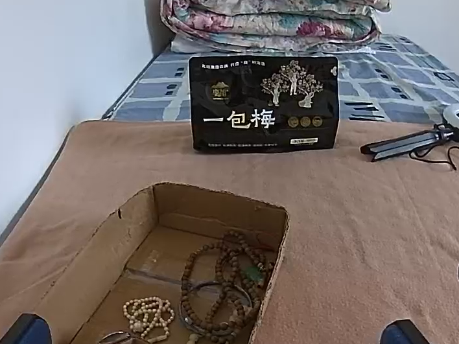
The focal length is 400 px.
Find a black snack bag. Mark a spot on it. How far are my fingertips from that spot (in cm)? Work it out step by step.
Where the fingertips would meet: pixel (210, 310), depth ≈ 13.1 cm
Black snack bag: pixel (251, 103), depth ≈ 60.1 cm
Forward = object depth − fingertip depth = 60.1 − 13.1 = 47.0 cm
Right of the fingertips ≈ 6.1 cm
Down from the fingertips ≈ -19.3 cm
Total distance = √(forward² + right² + down²) = √(47.0² + 6.1² + (-19.3)²) = 51.2 cm
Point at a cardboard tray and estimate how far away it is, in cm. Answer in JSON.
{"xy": [136, 255], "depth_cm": 43.7}
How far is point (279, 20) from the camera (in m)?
1.169
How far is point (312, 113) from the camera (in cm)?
60.7
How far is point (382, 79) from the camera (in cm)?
99.3
